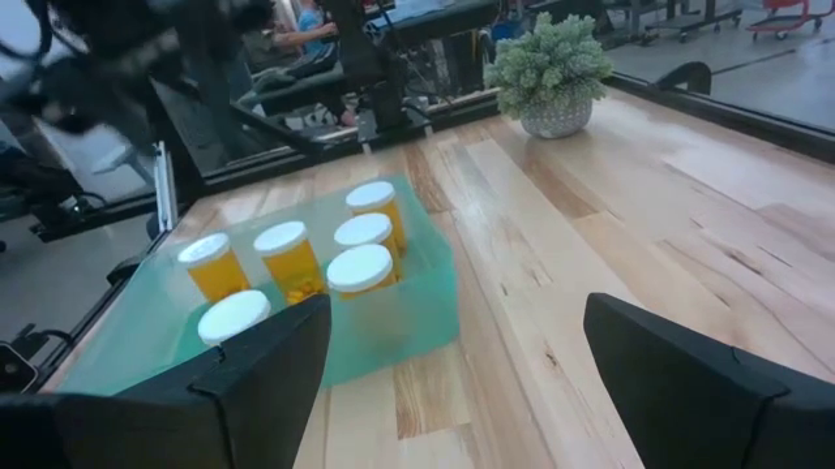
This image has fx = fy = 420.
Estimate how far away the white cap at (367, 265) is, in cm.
26.7
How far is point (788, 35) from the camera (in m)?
3.451
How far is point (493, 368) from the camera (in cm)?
26.9
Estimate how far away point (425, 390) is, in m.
0.268
